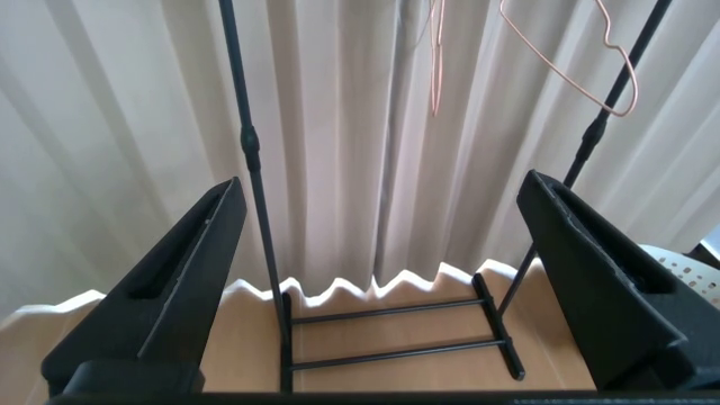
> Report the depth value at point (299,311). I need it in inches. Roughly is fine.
55 inches
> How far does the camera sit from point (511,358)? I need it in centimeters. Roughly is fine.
124 centimeters
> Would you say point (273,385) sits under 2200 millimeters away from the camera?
Yes
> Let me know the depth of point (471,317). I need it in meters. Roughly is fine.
1.38 meters
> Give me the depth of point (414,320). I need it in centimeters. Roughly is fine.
137 centimeters
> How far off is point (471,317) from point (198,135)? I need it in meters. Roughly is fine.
1.13 meters
